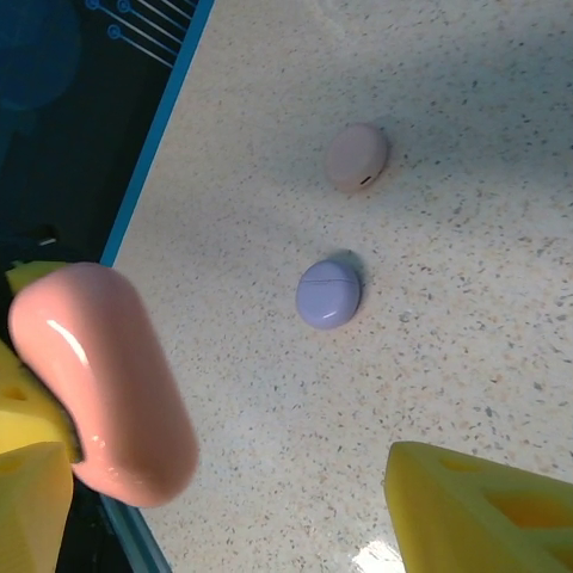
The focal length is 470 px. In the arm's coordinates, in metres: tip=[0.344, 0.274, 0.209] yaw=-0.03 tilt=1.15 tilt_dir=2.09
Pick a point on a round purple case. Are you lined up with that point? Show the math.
Round purple case: pixel (330, 294)
Spot straight below the gripper: (562, 487)
Gap right in the image: about -0.098 m
Gap up in the image: about 0.124 m
Image right, in the arm's axes = (cos(yaw), sin(yaw)) = (cos(-0.03), sin(-0.03)) = (1.000, -0.030)
Image up, in the arm's axes = (-sin(yaw), cos(yaw)) = (0.030, 1.000)
Move = gap right * image right + gap up * image up = -0.098 * (1.000, -0.030) + 0.124 * (0.030, 1.000) = (-0.094, 0.127) m
Target = tip + move = (0.344, 0.274) + (-0.094, 0.127) = (0.250, 0.401) m
Distance to move = sqrt((-0.094)^2 + 0.127^2) = 0.158 m
Lined up (within 0.02 m)? 0.158 >= 0.02, so no
